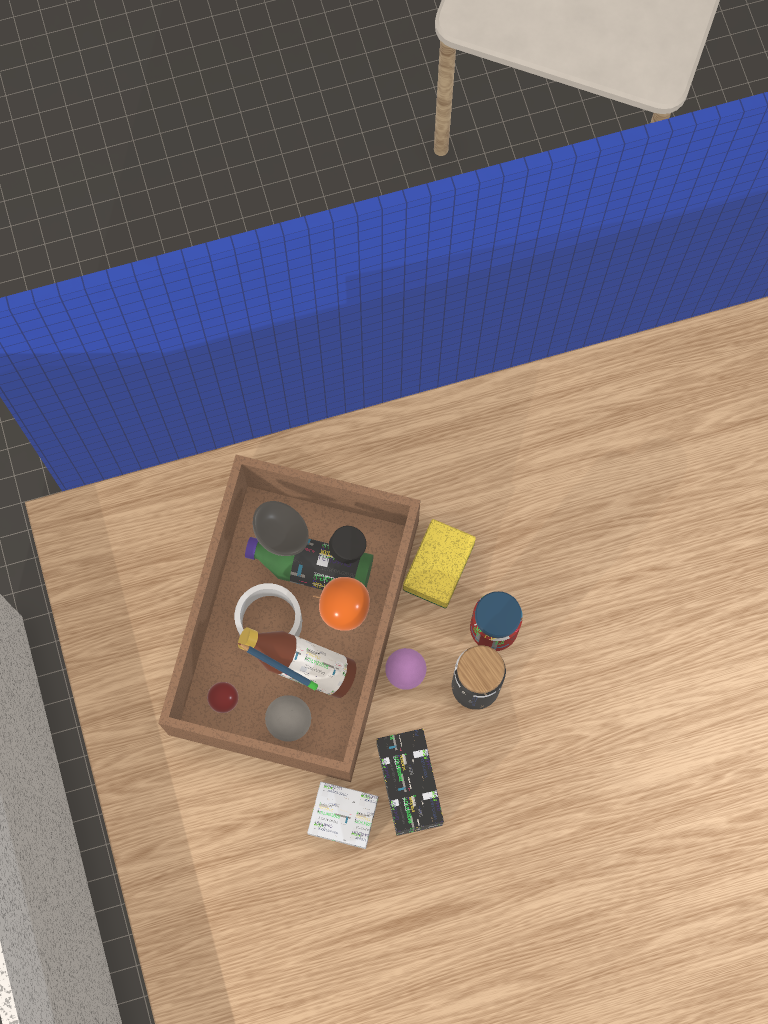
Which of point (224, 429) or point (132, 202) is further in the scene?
point (132, 202)

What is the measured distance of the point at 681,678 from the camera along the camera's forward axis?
2565 mm

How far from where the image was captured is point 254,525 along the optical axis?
2.50 m

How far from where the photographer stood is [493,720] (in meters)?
2.55

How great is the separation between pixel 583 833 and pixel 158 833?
578 millimetres

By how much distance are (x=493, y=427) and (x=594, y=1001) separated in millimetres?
807

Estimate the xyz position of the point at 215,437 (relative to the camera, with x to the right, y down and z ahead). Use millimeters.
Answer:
(-298, -132, 3270)

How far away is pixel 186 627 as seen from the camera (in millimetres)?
2461

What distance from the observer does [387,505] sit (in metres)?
2.53

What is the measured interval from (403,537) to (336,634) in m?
0.19

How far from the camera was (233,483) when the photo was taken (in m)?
2.51

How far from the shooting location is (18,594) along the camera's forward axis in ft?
10.86

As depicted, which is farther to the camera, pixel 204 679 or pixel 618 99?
pixel 618 99

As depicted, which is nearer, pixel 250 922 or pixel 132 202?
pixel 250 922

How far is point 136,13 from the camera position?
11.797ft

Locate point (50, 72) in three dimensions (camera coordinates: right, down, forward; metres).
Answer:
(-0.644, -0.848, 3.564)

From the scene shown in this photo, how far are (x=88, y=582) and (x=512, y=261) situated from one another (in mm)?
824
